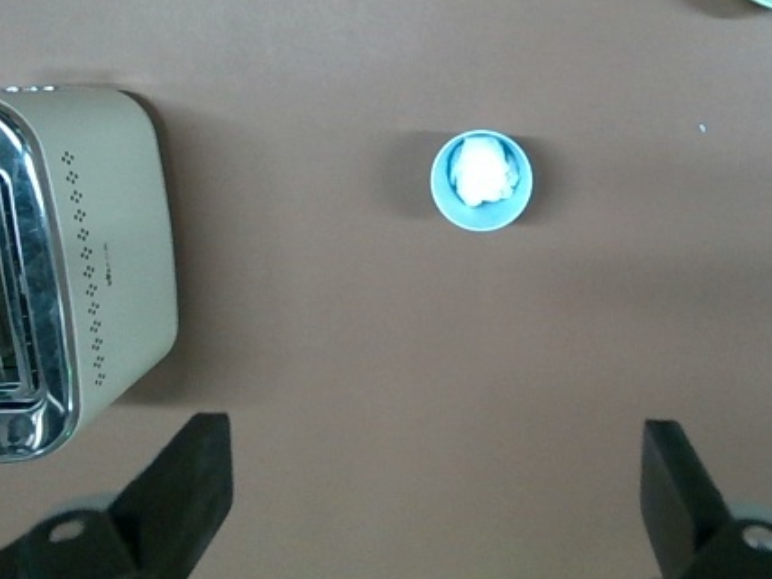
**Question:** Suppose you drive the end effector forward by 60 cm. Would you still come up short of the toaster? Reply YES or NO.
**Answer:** NO

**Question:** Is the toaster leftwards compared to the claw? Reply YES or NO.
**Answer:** YES

